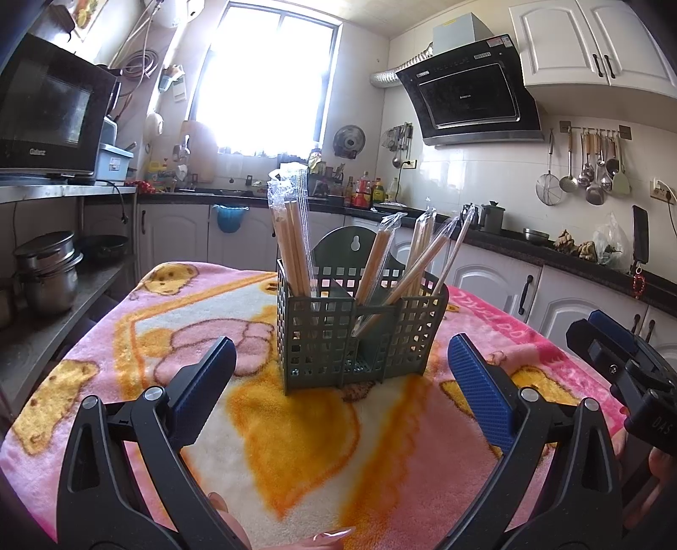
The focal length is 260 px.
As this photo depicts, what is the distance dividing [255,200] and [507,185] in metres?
1.400

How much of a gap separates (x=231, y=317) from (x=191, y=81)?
201.7 cm

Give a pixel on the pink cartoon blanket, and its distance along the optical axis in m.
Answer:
(296, 432), 0.189 m

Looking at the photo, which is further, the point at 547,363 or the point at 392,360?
the point at 547,363

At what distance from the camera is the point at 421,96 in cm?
139.1

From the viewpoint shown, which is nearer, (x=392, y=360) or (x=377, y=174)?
(x=392, y=360)

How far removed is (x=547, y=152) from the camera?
91.0 centimetres

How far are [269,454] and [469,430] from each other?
186 millimetres

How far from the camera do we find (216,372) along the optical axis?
8.6 centimetres

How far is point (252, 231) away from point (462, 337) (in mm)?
1403

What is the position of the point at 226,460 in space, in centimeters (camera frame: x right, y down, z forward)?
(-8.4, 14.4, 14.5)

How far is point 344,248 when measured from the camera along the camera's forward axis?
0.294m

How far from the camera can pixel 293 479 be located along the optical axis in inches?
5.58

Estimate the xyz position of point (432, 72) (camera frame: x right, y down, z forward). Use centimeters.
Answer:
(57.2, -119.1, 116.5)

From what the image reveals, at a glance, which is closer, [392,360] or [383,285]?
[392,360]

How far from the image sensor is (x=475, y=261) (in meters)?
0.833

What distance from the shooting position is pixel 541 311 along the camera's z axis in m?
0.601

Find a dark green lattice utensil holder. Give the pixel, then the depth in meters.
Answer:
(360,334), 0.252 meters

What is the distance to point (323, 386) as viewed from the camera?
25.5 cm
